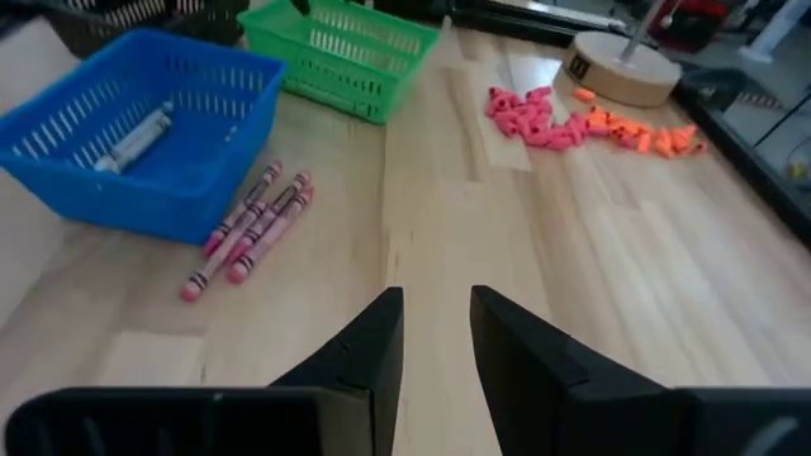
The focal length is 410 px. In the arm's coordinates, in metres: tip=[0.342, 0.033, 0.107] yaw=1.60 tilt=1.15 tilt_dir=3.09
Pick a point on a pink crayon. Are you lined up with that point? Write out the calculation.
Pink crayon: pixel (246, 261)
Where the gripper would land, going straight down: (378, 446)
Offset right in the image ~ -0.085 m
Offset up in the image ~ 0.093 m
Image right, in the arm's axes = (cos(yaw), sin(yaw)) = (cos(1.60), sin(1.60)) = (-0.029, 1.000)
Image up, in the arm's axes = (-sin(yaw), cos(yaw)) = (-1.000, -0.029)
Move = offset right * image right + offset up * image up = -0.085 * (-0.029, 1.000) + 0.093 * (-1.000, -0.029) = (-0.091, -0.088) m
Goal = tip + move = (0.342, 0.033) + (-0.091, -0.088) = (0.251, -0.055) m
Distance to move = sqrt((-0.091)**2 + (-0.088)**2) = 0.127 m
Lined up (within 0.02 m)? 0.127 >= 0.02, so no
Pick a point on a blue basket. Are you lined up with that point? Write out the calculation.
Blue basket: pixel (165, 200)
Where the gripper would land, going straight down: (378, 446)
Offset right in the image ~ -0.126 m
Offset up in the image ~ 0.099 m
Image right, in the arm's axes = (cos(yaw), sin(yaw)) = (cos(1.60), sin(1.60)) = (-0.029, 1.000)
Image up, in the arm's axes = (-sin(yaw), cos(yaw)) = (-1.000, -0.029)
Move = offset right * image right + offset up * image up = -0.126 * (-0.029, 1.000) + 0.099 * (-1.000, -0.029) = (-0.095, -0.129) m
Goal = tip + move = (0.342, 0.033) + (-0.095, -0.129) = (0.247, -0.096) m
Distance to move = sqrt((-0.095)**2 + (-0.129)**2) = 0.160 m
Lined up (within 0.02 m)? 0.160 >= 0.02, so no
